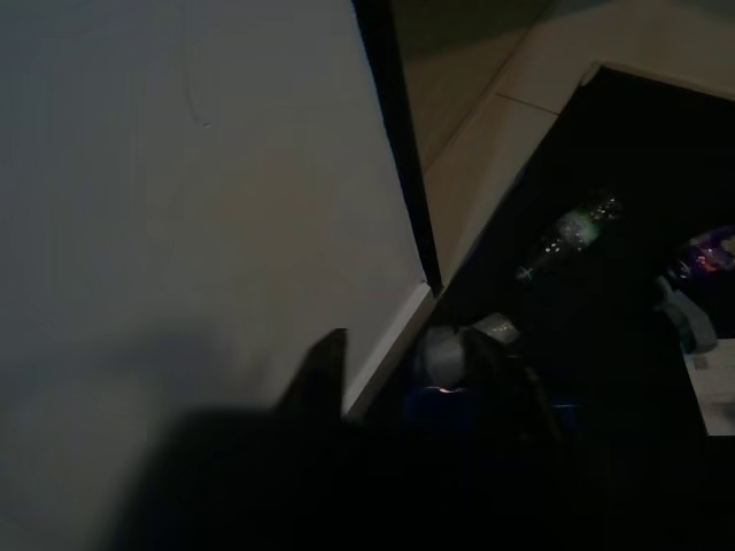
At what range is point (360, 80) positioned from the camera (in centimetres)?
30.5

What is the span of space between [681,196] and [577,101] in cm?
24.4

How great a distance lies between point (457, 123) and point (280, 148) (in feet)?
2.16

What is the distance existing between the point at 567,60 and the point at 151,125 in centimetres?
88.0

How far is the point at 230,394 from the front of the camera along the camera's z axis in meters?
0.37

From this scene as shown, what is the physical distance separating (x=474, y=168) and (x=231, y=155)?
0.64 m

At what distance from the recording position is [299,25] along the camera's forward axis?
0.788ft

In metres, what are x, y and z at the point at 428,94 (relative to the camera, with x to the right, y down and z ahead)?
(0.120, -0.354, 0.901)

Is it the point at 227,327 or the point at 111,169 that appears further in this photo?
the point at 227,327

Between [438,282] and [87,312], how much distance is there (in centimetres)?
52.9

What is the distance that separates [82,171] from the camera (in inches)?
7.32

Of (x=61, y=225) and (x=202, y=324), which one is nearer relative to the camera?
(x=61, y=225)

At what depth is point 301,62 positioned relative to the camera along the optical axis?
0.833 ft

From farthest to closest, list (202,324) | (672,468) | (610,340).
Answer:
(610,340)
(672,468)
(202,324)

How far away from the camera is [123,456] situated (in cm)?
29.7

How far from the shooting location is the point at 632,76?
0.81 metres

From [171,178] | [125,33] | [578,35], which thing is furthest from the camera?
[578,35]

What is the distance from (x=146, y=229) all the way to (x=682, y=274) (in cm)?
66.4

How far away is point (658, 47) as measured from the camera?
830mm

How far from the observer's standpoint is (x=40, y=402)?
0.739 ft

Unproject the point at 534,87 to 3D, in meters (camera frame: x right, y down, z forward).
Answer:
(0.309, -0.350, 0.856)

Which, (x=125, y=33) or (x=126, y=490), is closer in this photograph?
(x=125, y=33)

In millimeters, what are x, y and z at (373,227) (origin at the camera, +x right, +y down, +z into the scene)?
(6, -46, 433)
